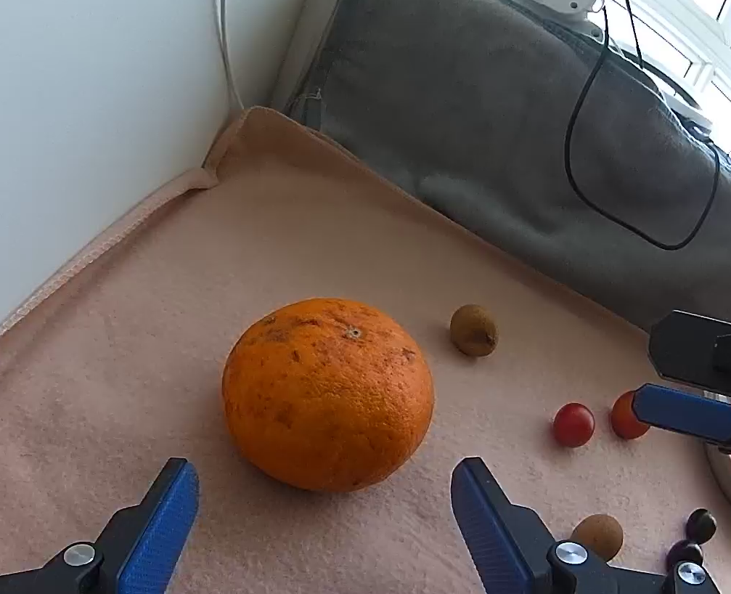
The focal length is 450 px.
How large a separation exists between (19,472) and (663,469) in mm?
356

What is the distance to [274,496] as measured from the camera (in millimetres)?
135

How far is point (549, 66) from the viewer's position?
0.282 meters

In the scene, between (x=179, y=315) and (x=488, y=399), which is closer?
(x=179, y=315)

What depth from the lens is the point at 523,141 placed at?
312mm

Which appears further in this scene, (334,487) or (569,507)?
(569,507)

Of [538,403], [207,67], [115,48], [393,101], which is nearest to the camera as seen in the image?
[115,48]

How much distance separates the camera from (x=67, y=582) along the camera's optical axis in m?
0.054

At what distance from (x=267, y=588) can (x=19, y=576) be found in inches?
2.93

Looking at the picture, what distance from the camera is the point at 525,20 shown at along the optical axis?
0.911ft

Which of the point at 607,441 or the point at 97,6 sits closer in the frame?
the point at 97,6

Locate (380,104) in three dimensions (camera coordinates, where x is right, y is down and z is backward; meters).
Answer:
(0.014, -0.150, -0.324)

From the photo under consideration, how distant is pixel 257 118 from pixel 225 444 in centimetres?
22.3

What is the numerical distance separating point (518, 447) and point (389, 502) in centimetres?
8.6

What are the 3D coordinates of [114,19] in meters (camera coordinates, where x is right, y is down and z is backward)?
(-0.085, -0.103, -0.118)

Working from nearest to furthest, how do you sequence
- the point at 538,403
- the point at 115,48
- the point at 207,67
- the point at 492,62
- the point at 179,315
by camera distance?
the point at 115,48 → the point at 179,315 → the point at 207,67 → the point at 538,403 → the point at 492,62

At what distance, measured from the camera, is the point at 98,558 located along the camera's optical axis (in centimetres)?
6.2

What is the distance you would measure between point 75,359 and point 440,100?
0.298m

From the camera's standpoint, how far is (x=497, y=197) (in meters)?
0.343

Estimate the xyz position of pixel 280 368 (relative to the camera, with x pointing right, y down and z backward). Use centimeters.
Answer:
(-2.4, 2.0, -12.4)

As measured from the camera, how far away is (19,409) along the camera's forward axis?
112 mm

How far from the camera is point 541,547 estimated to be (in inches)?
2.86

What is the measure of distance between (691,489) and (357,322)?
0.296m
